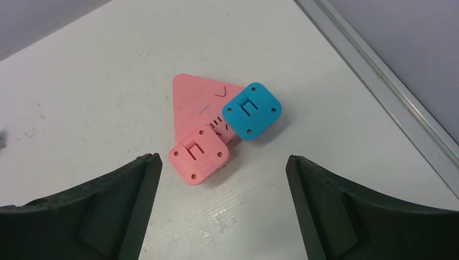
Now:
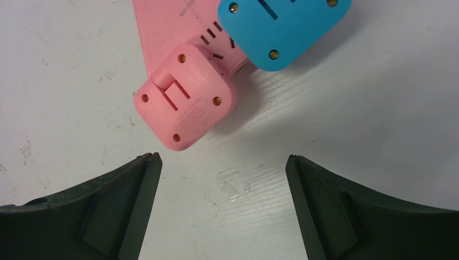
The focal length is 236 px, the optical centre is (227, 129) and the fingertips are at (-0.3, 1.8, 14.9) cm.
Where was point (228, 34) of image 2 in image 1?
[225, 122]
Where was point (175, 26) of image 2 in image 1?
[196, 118]
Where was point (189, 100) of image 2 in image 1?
[203, 154]
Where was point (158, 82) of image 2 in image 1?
[185, 144]
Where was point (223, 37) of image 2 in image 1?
[222, 124]
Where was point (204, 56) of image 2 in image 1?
[214, 131]
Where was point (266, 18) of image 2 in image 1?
[245, 115]
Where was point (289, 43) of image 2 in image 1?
[256, 126]
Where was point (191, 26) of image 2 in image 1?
[205, 118]
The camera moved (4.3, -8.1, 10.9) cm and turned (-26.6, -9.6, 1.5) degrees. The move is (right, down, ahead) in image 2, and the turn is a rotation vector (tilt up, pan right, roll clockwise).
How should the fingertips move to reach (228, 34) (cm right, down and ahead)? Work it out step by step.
In image 1: (225, 122)
Lens distortion: small
With the camera's turn undone = (225, 122) rotated by (26.6, 9.6, -1.5) degrees = (266, 0)
Disparity in x = 266 − 228 = 38 px
Pixels from centre = 266 − 227 = 39 px
Depth = (focal length × move right − pixels from centre × move ahead) / disparity = (236 × 4.3 − 39 × 10.9) / 38 = (1014.8 − 425.1) / 38 = 589.7 / 38 = 15.5 cm
Right of the camera = (x − centre x) × depth / focal length = (228 − 227) × 15.5 / 236 = 0.1 cm
Down from the camera = (y − centre y) × depth / focal length = (34 − 129) × 15.5 / 236 = -6.2 cm
Offset = (right, down, depth) − fingertips = (0.1, -6.2, 15.5) − (-0.3, 1.8, 14.9) = (0.4, -8.0, 0.6) cm
Between the fingers? no
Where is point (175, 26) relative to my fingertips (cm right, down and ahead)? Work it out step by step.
In image 1: (196, 118)
Lens distortion: small
With the camera's turn undone = (196, 118) rotated by (26.6, 9.6, -1.5) degrees = (233, -2)
Disparity in x = 233 − 175 = 58 px
Pixels from centre = 233 − 227 = 6 px
Depth = (focal length × move right − pixels from centre × move ahead) / disparity = (236 × 4.3 − 6 × 10.9) / 58 = (1014.8 − 65.4) / 58 = 949.4 / 58 = 16.4 cm
Right of the camera = (x − centre x) × depth / focal length = (175 − 227) × 16.4 / 236 = -3.6 cm
Down from the camera = (y − centre y) × depth / focal length = (26 − 129) × 16.4 / 236 = -7.2 cm
Offset = (right, down, depth) − fingertips = (-3.6, -7.2, 16.4) − (-0.3, 1.8, 14.9) = (-3.3, -9.0, 1.5) cm
Between the fingers? no
